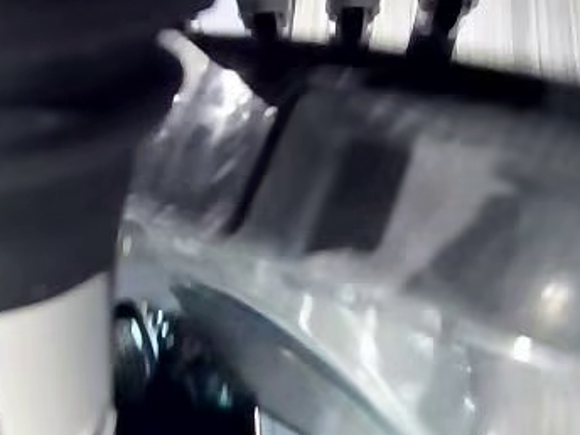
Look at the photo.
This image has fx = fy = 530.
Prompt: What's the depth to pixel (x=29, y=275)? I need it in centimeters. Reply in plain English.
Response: Along the camera's viewing axis, pixel (x=29, y=275) is 7.4 cm out.

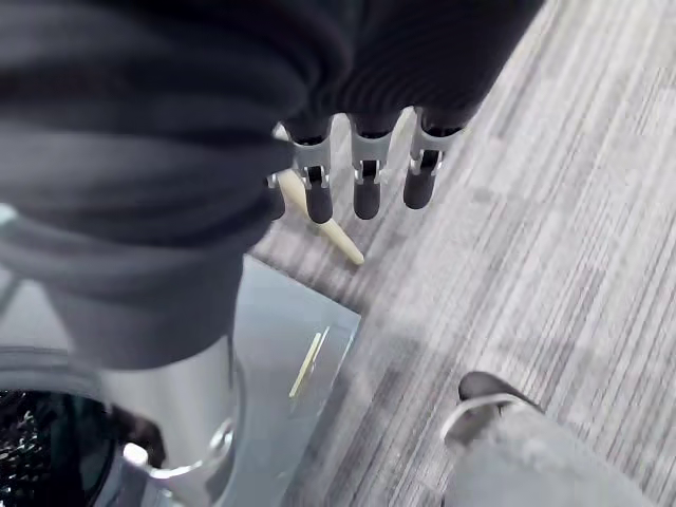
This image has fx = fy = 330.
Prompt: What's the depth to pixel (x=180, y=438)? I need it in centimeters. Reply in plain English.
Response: Along the camera's viewing axis, pixel (x=180, y=438) is 9.6 cm out.

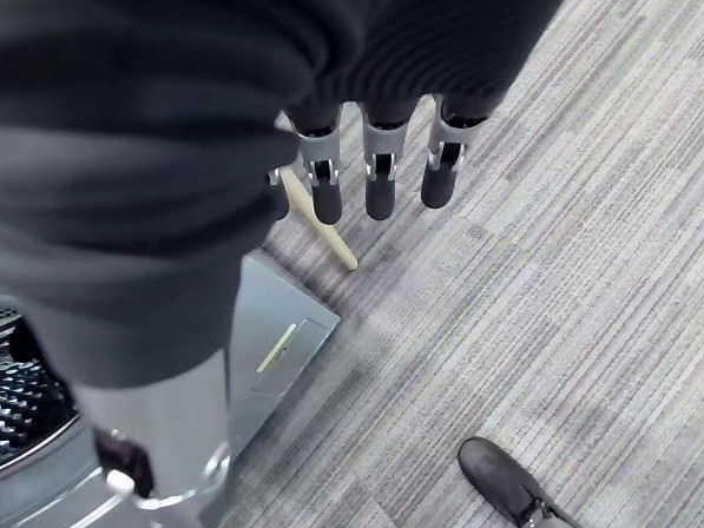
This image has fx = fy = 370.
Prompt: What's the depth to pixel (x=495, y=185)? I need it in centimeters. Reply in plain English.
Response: Along the camera's viewing axis, pixel (x=495, y=185) is 68.5 cm out.

